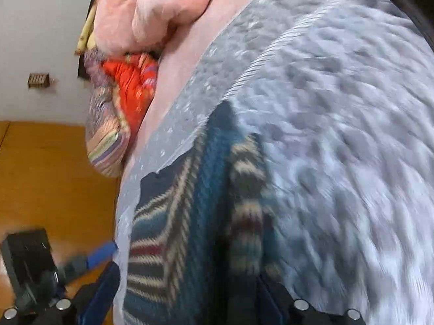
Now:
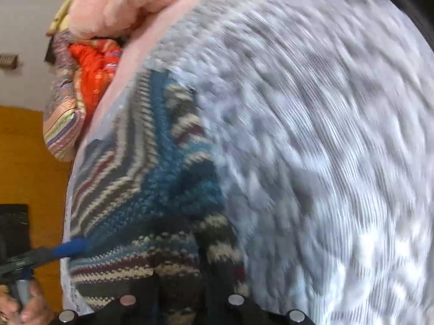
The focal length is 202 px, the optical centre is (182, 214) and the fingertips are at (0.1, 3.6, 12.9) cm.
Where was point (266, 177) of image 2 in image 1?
[342, 265]
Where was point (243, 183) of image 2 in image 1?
[319, 263]
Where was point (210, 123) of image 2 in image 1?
[283, 183]
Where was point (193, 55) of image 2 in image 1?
[251, 86]
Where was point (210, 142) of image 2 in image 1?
[282, 204]
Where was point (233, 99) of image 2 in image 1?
[308, 159]
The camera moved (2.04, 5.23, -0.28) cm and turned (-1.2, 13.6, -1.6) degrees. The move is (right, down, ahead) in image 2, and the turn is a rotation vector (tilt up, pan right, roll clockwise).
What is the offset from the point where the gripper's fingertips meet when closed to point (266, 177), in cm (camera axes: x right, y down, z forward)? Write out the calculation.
In image 1: (342, 265)
Lens distortion: too large to triangulate
Depth ≈ 11.1 cm
Right of the camera ≈ 5.0 cm
Down from the camera ≈ -2.2 cm
Offset = (right, down, depth) − fingertips = (5.0, -2.2, 11.1) − (0.1, 3.6, 12.9) = (4.9, -5.8, -1.8) cm
Between the fingers? no
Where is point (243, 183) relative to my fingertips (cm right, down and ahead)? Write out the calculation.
In image 1: (319, 263)
Lens distortion: too large to triangulate
Depth ≈ 12.4 cm
Right of the camera ≈ 3.9 cm
Down from the camera ≈ -2.0 cm
Offset = (right, down, depth) − fingertips = (3.9, -2.0, 12.4) − (0.1, 3.6, 12.9) = (3.8, -5.6, -0.5) cm
Between the fingers? no
